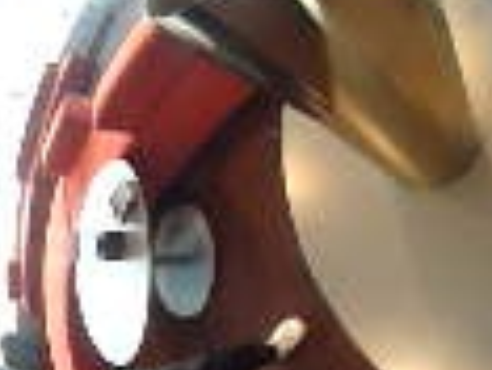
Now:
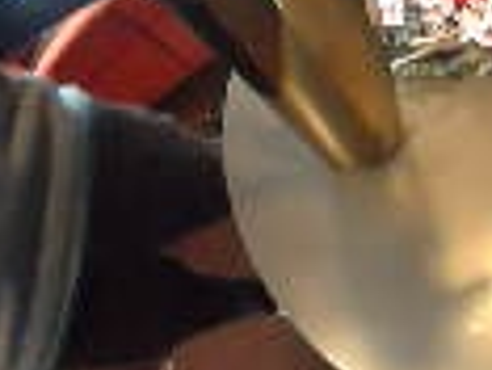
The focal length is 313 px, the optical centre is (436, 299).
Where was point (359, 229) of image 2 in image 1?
[434, 250]
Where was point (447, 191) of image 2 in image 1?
out of view
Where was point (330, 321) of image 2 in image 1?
[404, 350]
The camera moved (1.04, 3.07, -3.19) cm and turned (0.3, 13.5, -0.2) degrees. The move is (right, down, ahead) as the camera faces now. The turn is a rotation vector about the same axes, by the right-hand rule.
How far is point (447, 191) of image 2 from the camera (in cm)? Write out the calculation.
In image 1: out of view, so can't triangulate
Depth by eye ≈ 33.9 cm
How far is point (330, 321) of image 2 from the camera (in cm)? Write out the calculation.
In image 1: (404, 350)
Lens distortion: small
Corrected for the turn = (404, 350) rotated by (-0.3, -13.5, 0.2) degrees = (326, 354)
Shift in y = 354 - 321 = 33 px
Pixels from centre = 354 - 299 = 55 px
Depth = (focal length * move down - pixels from centre * move ahead) / shift = (313 * 3.07 - 55 * (-3.19)) / 33 = (960.91 - (-175.45)) / 33 = 1136.36 / 33 = 34.4 cm
